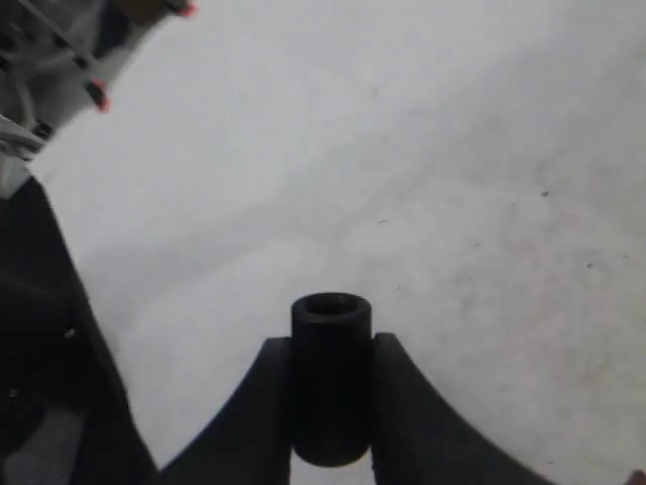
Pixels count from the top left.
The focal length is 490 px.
(1) Is the black sleeve at column 332, row 388 or is the surface at column 198, row 356 the farther one from the camera?
Solution: In this photo, of the black sleeve at column 332, row 388 and the surface at column 198, row 356, the more distant one is the surface at column 198, row 356.
